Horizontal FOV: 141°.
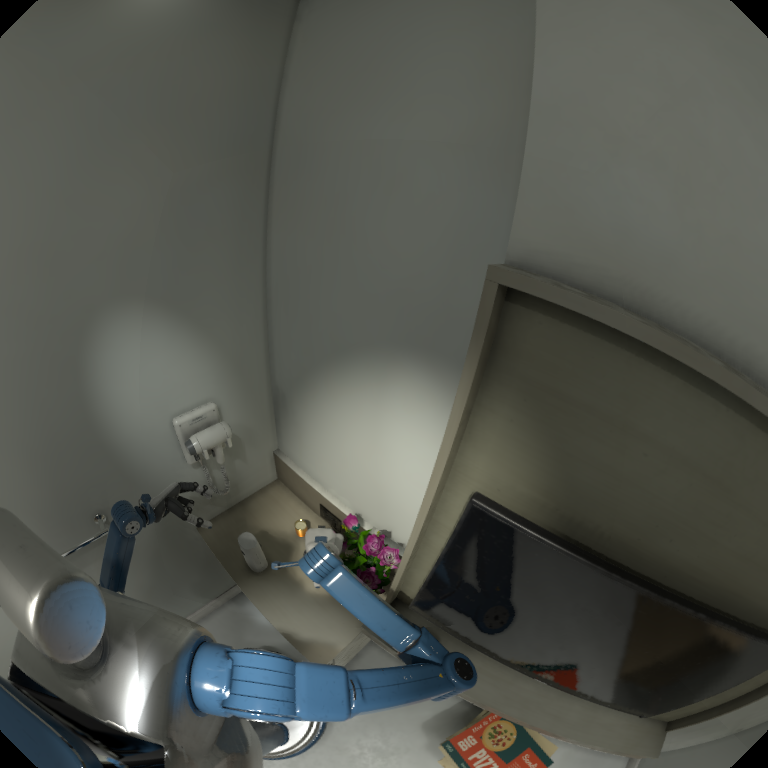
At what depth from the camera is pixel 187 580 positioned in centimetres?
108.0

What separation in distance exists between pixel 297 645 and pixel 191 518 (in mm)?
543

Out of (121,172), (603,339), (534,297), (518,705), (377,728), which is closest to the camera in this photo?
(603,339)

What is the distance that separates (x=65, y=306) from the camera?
443 millimetres

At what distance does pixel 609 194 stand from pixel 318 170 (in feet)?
2.127

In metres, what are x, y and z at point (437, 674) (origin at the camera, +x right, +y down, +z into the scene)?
(0.114, 0.619, 0.452)

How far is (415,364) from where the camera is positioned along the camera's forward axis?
2.186 ft

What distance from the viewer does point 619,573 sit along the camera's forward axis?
11.69 inches

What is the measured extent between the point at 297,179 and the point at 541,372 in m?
0.752

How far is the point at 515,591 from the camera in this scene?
425 mm

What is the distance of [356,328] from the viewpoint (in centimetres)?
74.0

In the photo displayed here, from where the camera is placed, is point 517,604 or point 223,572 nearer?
point 517,604

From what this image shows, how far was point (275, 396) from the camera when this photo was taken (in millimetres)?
1134

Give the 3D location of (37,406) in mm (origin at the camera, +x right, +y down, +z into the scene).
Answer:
(-885, 57, 436)

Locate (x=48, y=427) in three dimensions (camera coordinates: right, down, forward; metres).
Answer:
(-0.891, 0.116, 0.474)

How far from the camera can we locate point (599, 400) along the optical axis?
0.324m

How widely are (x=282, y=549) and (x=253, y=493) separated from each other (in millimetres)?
321

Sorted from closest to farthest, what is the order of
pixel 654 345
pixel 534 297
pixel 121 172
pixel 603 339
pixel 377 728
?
1. pixel 654 345
2. pixel 603 339
3. pixel 534 297
4. pixel 121 172
5. pixel 377 728

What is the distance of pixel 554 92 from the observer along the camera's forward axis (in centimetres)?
21.9

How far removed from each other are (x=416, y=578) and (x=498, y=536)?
0.449 metres

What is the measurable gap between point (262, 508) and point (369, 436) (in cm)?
72.0

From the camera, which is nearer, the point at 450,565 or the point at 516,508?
the point at 516,508
